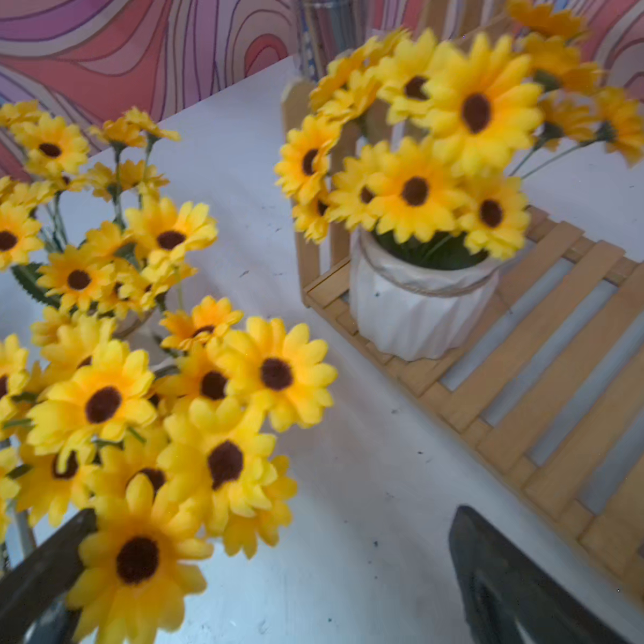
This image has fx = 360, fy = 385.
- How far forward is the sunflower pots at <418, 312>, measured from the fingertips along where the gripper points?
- 13 cm more.
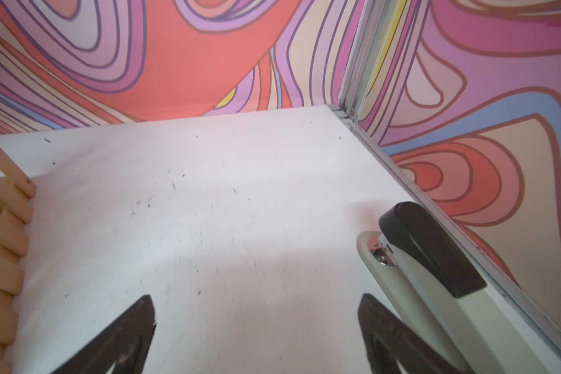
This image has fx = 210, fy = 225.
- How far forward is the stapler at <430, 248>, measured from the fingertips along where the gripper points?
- 5 cm more.
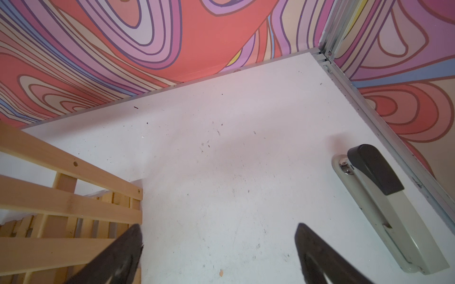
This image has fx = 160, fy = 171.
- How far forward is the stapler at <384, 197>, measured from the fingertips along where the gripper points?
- 9 cm more.
